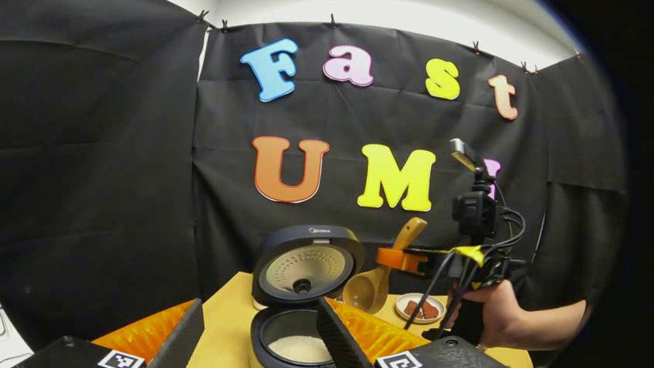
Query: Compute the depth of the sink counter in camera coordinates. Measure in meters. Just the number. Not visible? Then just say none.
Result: none
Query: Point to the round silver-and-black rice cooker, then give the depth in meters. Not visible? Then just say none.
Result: [293, 348], 0.436 m
